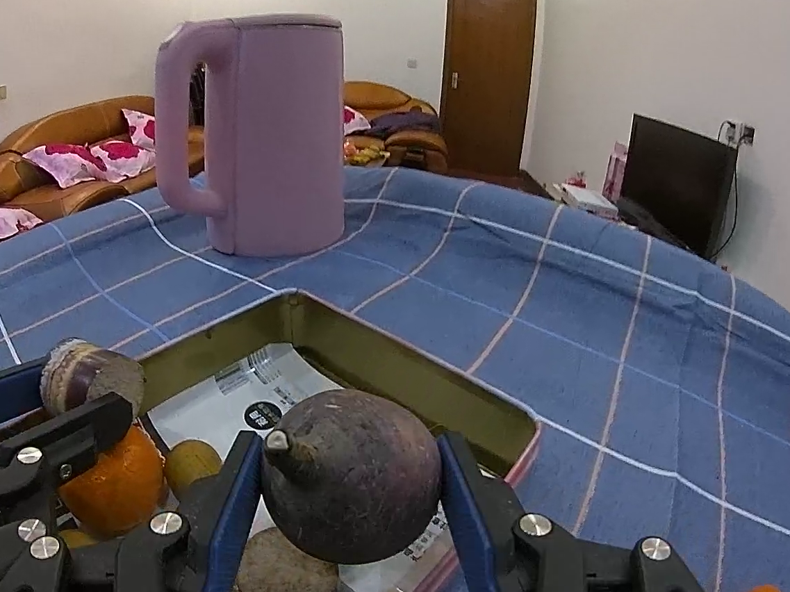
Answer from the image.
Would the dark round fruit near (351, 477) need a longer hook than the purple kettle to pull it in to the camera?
no
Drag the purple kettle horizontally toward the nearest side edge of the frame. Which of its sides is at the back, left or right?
right
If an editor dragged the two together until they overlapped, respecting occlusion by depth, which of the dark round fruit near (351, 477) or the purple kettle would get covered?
the purple kettle
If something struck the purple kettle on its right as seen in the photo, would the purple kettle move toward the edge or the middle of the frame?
the edge
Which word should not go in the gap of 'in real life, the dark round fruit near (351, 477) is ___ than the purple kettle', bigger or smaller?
bigger
